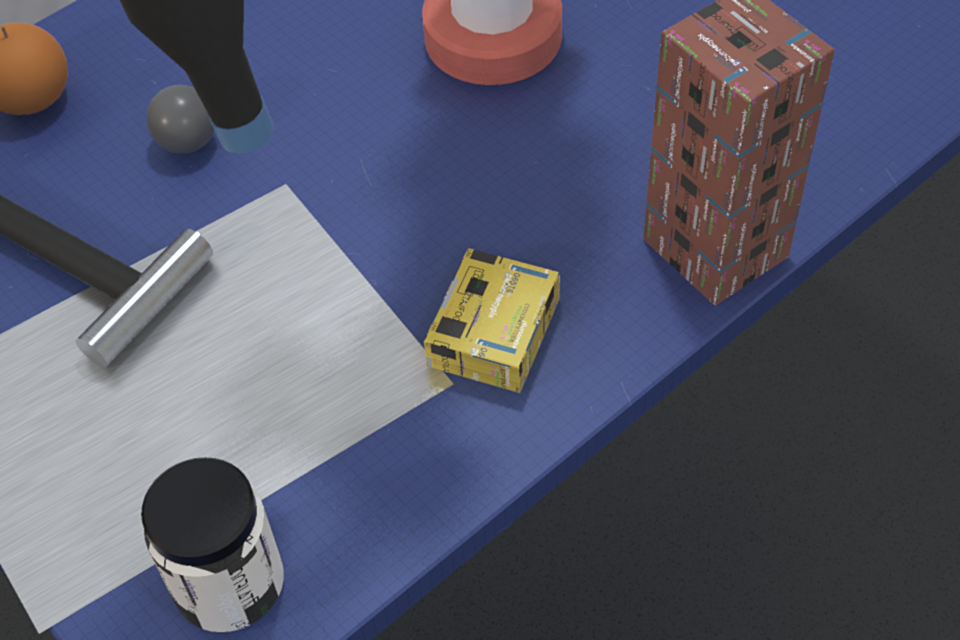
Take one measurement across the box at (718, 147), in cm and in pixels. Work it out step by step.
Real size ≈ 10.1 cm
Opposite edges: (653, 133), (808, 167)
Apparent size = √((808 − 653)² + (167 − 133)²) = 159 px
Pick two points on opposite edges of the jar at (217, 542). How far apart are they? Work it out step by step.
Real size ≈ 6.5 cm
Opposite edges: (155, 563), (269, 525)
Apparent size = √((269 − 155)² + (563 − 525)²) = 120 px
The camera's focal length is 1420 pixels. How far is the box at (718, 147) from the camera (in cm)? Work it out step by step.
Distance from the camera = focal length × real size / apparent size = 1420 × 10.1 / 159 = 90.2 cm
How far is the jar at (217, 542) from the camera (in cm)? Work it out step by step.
Distance from the camera = focal length × real size / apparent size = 1420 × 6.5 / 120 = 76.9 cm
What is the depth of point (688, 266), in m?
0.96
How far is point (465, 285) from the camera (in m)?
0.94
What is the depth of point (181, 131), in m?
1.02
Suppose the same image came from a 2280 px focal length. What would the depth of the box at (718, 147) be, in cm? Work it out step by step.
Distance from the camera = focal length × real size / apparent size = 2280 × 10.1 / 159 = 144.8 cm
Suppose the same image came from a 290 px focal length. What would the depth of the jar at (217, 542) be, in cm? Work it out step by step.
Distance from the camera = focal length × real size / apparent size = 290 × 6.5 / 120 = 15.7 cm
